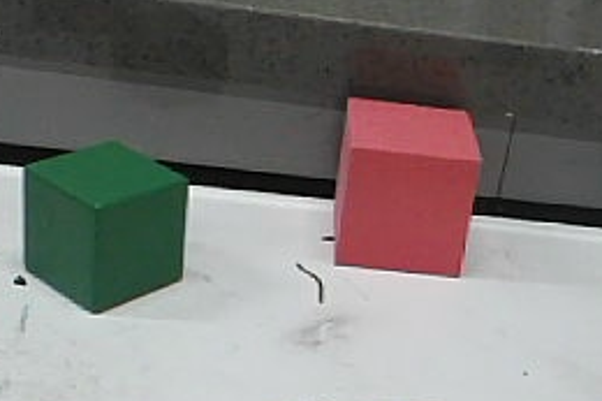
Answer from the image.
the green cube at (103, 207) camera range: 17.4 in
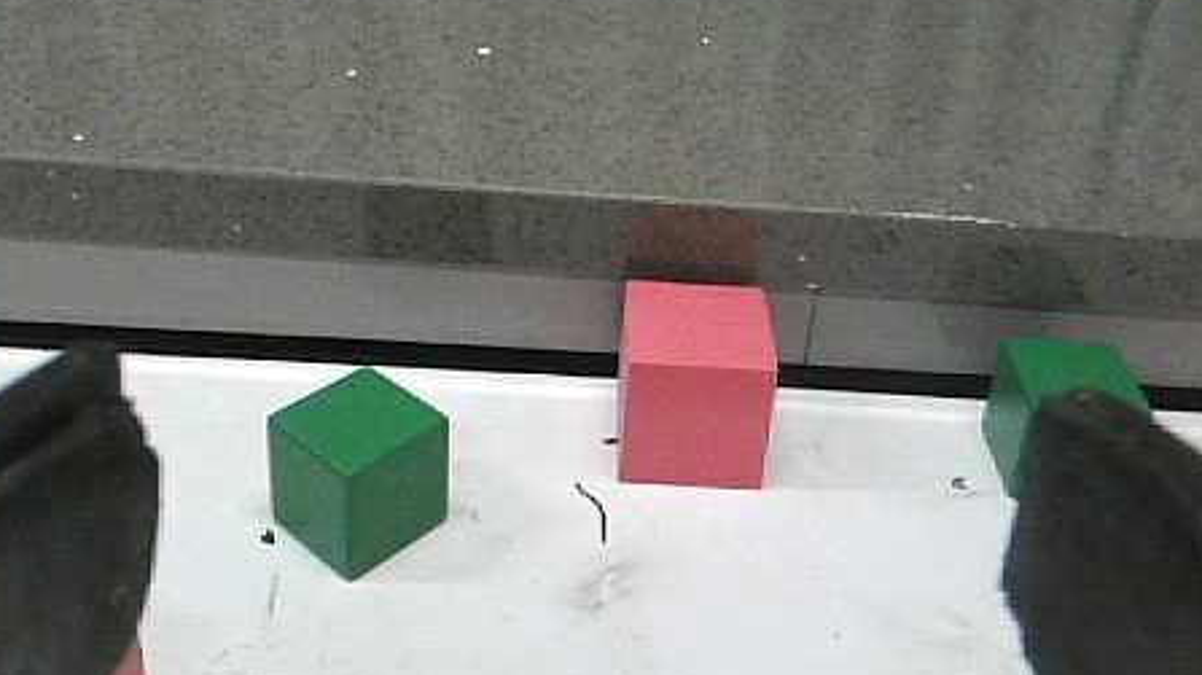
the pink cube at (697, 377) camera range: 20.2 in
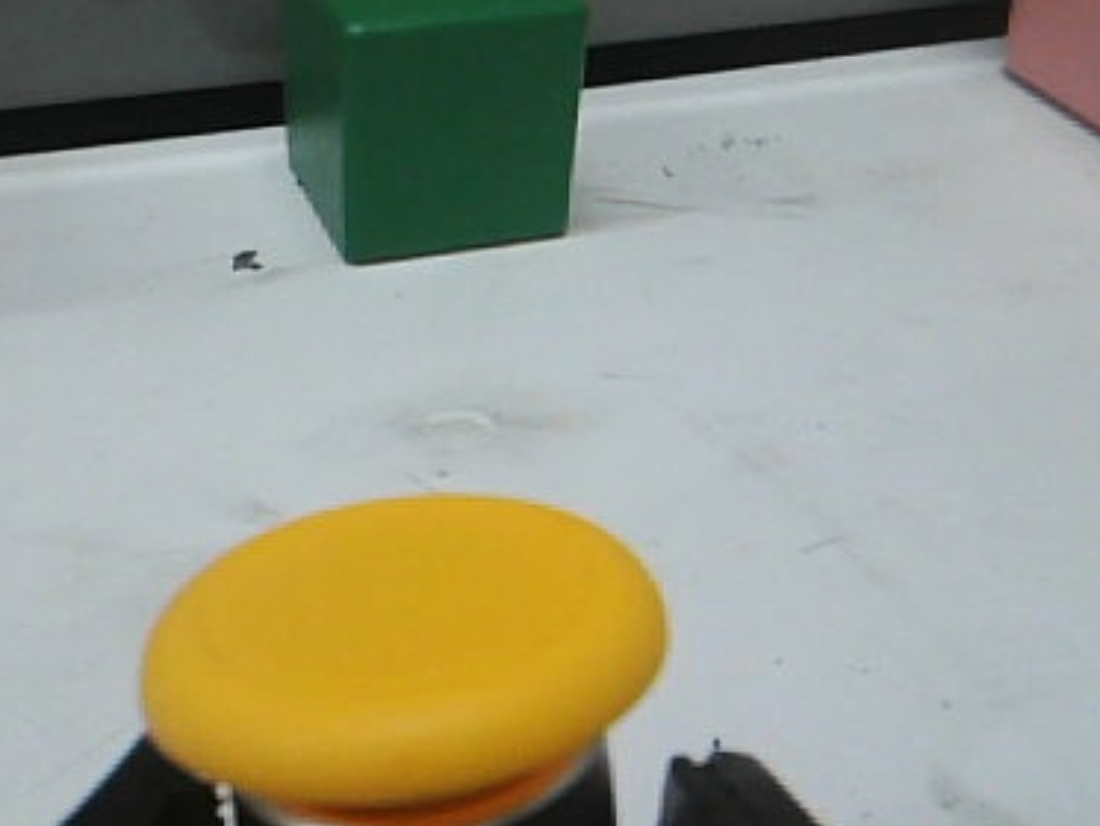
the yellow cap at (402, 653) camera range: 4.0 in
